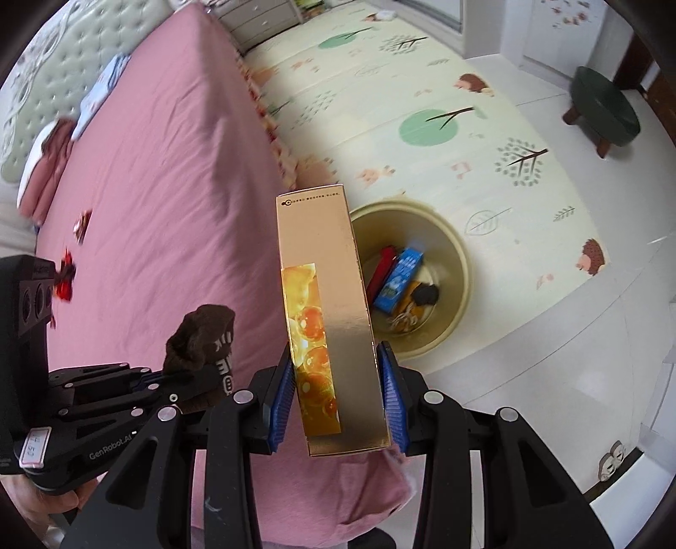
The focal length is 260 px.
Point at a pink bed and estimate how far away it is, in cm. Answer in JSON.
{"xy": [160, 203], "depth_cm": 27.7}
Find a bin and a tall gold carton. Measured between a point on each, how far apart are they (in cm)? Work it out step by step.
Bin: at (456, 254), depth ≈ 41.3 cm
Tall gold carton: at (325, 304), depth ≈ 10.8 cm
Gap in the image plane ≈ 21.9 cm
Depth gap = 41.3 - 10.8 = 30.5 cm
Distance = √(gap in the image plane² + depth gap²) = √(21.9² + 30.5²) = 37.5 cm
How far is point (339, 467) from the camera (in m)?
0.221
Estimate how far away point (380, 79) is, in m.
0.743
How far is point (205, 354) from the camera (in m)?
0.133
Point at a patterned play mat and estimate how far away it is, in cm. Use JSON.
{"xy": [422, 85], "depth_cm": 69.8}
